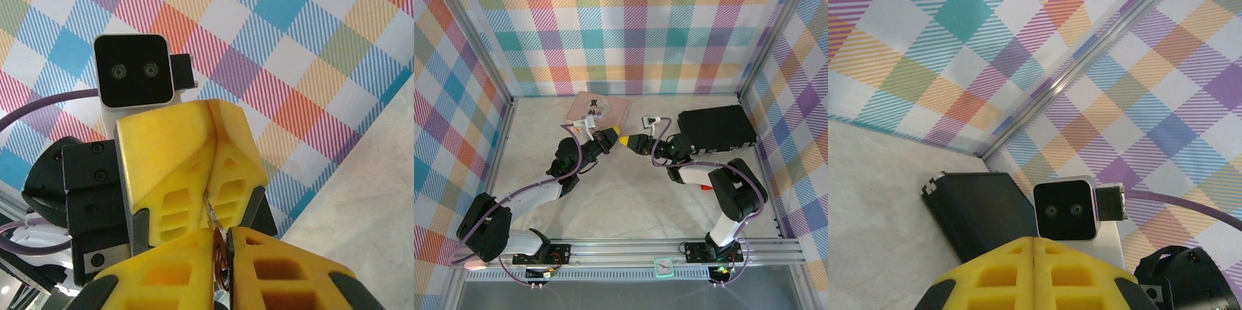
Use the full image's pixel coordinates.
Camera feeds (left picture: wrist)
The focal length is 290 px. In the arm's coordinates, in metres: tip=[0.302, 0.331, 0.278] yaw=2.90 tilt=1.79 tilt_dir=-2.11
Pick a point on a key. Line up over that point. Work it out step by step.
Key: at (209, 211)
Where the gripper would land: (222, 243)
Offset right in the image ~ 0.003 m
Offset up in the image ~ 0.009 m
Image right, in the arm's axes = (cos(yaw), sin(yaw)) = (cos(2.90), sin(2.90)) = (-0.971, 0.239)
Image up, in the arm's axes = (-sin(yaw), cos(yaw)) = (-0.239, -0.971)
Move = offset right * image right + offset up * image up = 0.003 * (-0.971, 0.239) + 0.009 * (-0.239, -0.971) = (-0.005, -0.008) m
Target = tip + move = (0.302, 0.331) + (-0.005, -0.008) = (0.297, 0.323) m
Length of the move = sqrt((-0.005)**2 + (-0.008)**2) = 0.009 m
Lined up already (within 0.02 m)? 0.009 < 0.02, so yes
